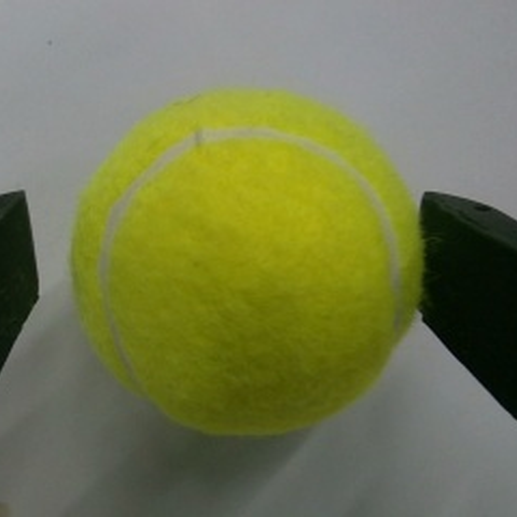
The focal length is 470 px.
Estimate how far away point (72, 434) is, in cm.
11.1
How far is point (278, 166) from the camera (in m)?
0.067
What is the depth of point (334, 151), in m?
0.071
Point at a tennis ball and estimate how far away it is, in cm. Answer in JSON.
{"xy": [246, 259], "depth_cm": 6.4}
